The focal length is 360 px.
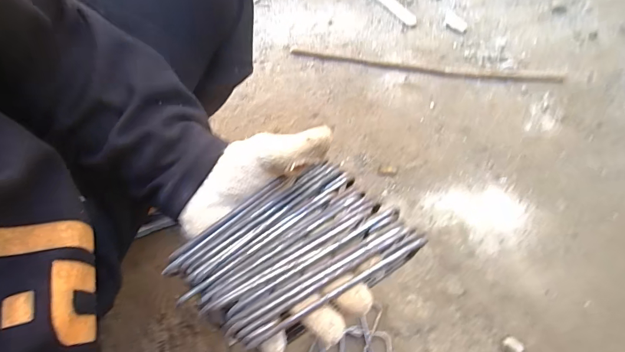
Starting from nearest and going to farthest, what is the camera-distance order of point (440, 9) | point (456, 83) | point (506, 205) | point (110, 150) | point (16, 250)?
1. point (16, 250)
2. point (110, 150)
3. point (506, 205)
4. point (456, 83)
5. point (440, 9)

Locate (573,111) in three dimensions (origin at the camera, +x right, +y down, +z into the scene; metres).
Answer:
(0.466, -0.115, 0.643)

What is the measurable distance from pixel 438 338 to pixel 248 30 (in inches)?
18.50

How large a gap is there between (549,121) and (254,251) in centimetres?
61.2

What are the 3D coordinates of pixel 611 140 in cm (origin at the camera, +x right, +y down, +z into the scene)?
(52.4, -6.1, 63.0)

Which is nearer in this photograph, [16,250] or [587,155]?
[16,250]

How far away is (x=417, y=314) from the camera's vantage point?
520mm

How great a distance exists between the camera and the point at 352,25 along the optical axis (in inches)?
27.62

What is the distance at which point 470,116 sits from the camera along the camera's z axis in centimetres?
63.3

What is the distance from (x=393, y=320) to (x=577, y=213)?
35.9 cm

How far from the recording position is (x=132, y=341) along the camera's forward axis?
463 millimetres

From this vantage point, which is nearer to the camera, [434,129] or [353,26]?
[434,129]

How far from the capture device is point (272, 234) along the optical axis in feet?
0.892

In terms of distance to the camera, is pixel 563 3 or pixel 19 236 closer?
pixel 19 236

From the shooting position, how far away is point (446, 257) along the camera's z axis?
0.551 meters

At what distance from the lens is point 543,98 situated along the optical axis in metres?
0.648

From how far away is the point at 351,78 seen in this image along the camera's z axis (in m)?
0.656

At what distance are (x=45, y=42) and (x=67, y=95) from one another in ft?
0.112

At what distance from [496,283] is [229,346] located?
15.75 inches

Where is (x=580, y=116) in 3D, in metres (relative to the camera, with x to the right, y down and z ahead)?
(0.476, -0.105, 0.640)

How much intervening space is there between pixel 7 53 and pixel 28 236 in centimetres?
10.7

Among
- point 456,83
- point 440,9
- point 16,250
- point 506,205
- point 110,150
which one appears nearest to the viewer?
point 16,250

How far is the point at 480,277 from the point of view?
0.543m
